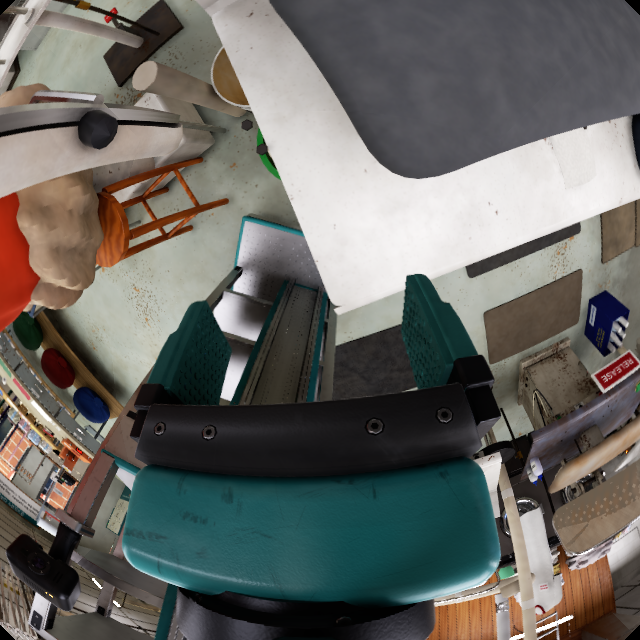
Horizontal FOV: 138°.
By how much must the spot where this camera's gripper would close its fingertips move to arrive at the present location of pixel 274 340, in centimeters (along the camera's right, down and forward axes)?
(-14.9, 7.2, 76.7)

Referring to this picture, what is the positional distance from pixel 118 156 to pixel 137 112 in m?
0.06

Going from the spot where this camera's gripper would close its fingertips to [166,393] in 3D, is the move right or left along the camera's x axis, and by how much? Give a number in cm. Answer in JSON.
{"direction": "left", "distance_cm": 5.1}

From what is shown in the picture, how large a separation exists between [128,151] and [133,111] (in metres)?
0.05

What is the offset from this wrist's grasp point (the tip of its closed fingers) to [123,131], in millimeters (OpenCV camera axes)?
(-223, -218, 62)

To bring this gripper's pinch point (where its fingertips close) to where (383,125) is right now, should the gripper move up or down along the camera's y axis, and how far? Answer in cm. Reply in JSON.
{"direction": "up", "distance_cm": 20.3}

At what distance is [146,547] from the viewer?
0.04m

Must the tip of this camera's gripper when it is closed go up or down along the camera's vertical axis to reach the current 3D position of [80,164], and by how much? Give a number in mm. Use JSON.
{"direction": "up", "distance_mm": 158}

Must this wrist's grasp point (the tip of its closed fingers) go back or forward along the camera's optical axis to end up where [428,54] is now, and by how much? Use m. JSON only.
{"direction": "forward", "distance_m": 0.030}

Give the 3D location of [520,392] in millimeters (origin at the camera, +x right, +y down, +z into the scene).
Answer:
(1678, 607, 1730)

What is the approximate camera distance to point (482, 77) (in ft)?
0.54

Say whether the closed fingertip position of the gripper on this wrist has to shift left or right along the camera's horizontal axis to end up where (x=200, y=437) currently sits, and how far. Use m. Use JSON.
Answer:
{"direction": "left", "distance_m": 0.026}

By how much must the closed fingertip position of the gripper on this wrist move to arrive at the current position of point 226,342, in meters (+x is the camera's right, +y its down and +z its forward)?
(-0.045, 0.014, 0.009)

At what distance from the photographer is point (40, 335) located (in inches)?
62.00

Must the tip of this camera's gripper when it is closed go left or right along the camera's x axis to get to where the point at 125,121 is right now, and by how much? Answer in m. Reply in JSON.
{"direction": "left", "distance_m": 0.237}

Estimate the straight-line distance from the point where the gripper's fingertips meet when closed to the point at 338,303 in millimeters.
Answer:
464

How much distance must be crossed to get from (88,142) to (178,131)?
213 mm

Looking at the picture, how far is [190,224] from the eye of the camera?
128.3 centimetres

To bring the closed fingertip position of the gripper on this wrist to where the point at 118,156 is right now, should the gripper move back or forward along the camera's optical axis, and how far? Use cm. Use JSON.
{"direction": "forward", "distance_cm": 8.0}

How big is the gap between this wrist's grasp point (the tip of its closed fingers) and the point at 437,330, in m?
0.07
